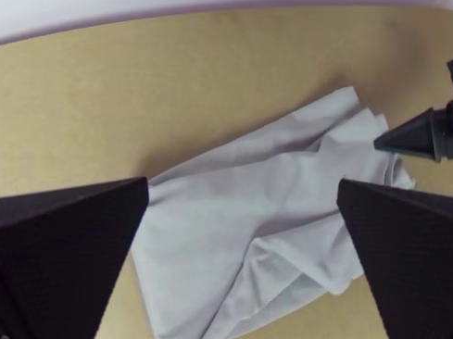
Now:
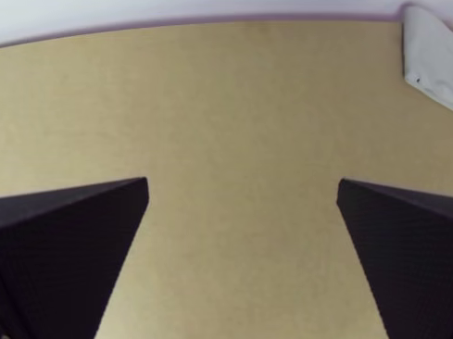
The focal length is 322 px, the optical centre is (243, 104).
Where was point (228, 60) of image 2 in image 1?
[192, 59]
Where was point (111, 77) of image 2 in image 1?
[58, 87]
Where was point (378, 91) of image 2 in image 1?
[368, 85]
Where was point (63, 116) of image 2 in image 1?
[7, 136]
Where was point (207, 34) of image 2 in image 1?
[167, 29]
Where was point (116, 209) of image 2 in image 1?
on the gripper
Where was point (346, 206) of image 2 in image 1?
on the gripper
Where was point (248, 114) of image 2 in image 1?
[218, 122]
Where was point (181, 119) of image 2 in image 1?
[138, 132]
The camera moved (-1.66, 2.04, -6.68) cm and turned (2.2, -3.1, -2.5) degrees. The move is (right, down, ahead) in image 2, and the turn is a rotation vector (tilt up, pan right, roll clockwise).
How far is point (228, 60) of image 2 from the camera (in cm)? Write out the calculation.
In image 1: (192, 59)
Lens distortion: small
With the camera's turn undone = (192, 59) rotated by (-2.2, 3.1, 2.5) degrees = (212, 70)
Shift in x = 212 - 228 = -16 px
Pixels from centre = 212 - 243 = -31 px
Depth = (focal length × move right - pixels from centre × move ahead) / shift = (322 × (-1.66) - (-31) × (-6.68)) / (-16) = (-534.52 - 207.08) / (-16) = -741.6 / (-16) = 46.4 cm
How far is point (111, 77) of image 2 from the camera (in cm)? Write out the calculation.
In image 1: (58, 87)
Lens distortion: too large to triangulate
Depth by eye ≈ 39.7 cm
